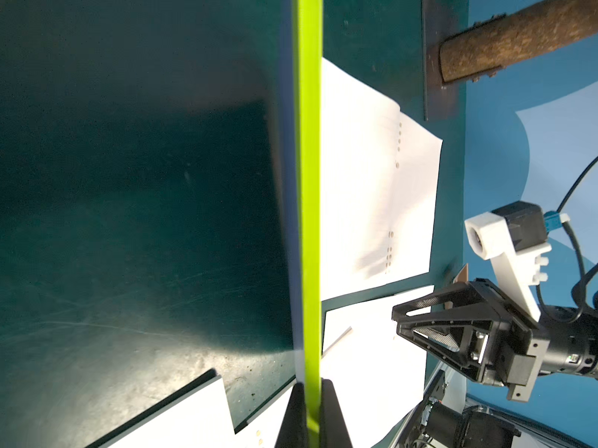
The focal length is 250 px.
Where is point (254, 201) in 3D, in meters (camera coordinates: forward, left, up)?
(0.193, 0.033, 0.015)

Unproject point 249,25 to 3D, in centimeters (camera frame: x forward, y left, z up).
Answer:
(18.2, 3.3, 12.8)

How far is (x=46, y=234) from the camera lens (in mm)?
123

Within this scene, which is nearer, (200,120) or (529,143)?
(200,120)

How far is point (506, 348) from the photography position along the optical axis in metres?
0.193

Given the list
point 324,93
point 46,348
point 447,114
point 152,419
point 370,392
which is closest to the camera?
point 46,348

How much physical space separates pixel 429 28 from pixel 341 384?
451 mm

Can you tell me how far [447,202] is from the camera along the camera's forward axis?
0.455 metres

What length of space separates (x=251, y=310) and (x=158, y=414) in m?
0.081

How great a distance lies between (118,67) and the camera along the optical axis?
0.138 metres

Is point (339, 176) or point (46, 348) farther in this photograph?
point (339, 176)

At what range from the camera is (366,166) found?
0.280 m

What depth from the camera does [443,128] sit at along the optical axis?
41.5 centimetres

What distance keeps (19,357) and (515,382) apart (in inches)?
12.58

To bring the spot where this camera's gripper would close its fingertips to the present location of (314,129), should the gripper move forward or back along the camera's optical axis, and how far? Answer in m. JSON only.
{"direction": "back", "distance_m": 0.039}

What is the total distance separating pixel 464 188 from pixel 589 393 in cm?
49.7

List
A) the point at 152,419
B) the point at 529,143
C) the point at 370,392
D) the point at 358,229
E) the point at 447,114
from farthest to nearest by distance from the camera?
the point at 529,143 → the point at 447,114 → the point at 370,392 → the point at 358,229 → the point at 152,419

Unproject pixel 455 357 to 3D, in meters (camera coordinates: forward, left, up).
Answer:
(0.223, -0.148, -0.118)

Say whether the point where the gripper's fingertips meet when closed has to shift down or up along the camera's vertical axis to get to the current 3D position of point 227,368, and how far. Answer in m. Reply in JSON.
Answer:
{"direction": "down", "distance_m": 0.048}

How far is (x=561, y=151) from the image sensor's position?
444mm

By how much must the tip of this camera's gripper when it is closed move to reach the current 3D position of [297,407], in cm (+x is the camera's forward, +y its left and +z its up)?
(-1.9, 0.6, 0.2)

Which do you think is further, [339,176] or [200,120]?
[339,176]

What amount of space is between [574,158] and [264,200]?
23.21 inches

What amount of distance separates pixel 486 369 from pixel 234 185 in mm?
253

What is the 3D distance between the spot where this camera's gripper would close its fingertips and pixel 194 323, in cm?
10.8

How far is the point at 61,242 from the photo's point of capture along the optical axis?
126 millimetres

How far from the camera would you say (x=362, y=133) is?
269mm
